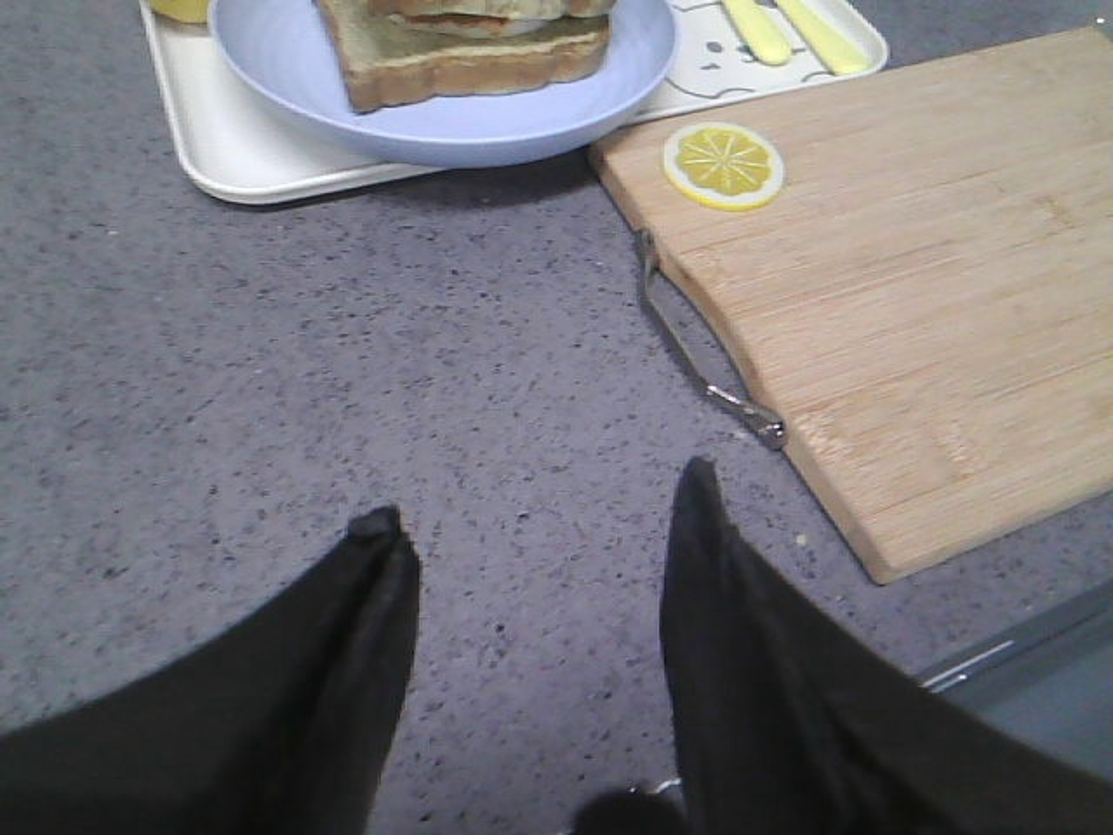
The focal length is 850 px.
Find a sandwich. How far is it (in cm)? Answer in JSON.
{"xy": [404, 51], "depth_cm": 39.8}
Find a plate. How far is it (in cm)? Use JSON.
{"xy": [275, 44], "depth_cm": 43.5}
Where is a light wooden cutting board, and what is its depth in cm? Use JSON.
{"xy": [913, 303], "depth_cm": 36.1}
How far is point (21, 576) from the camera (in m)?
0.276
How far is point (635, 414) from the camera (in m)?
0.334
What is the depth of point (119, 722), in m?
0.067
